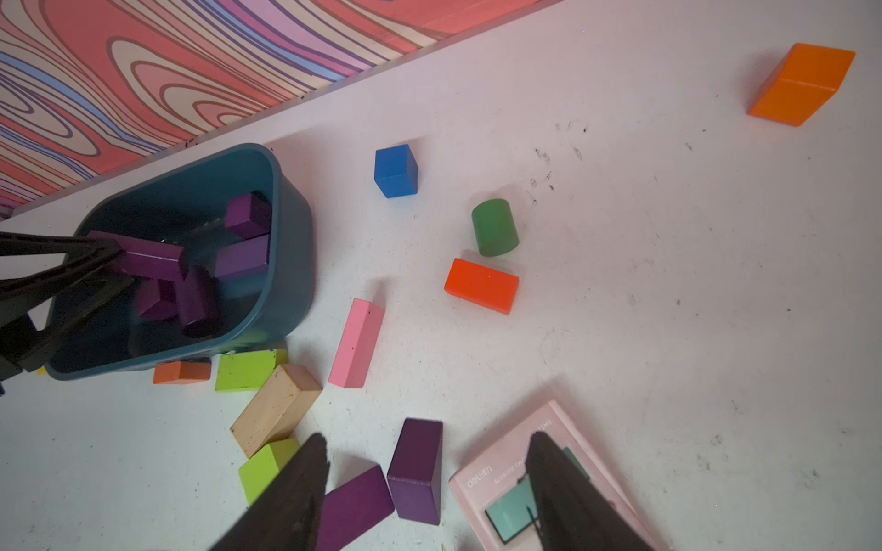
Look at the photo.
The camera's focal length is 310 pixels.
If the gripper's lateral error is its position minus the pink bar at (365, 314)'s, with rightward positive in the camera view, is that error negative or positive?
positive
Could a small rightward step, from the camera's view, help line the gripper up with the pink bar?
no
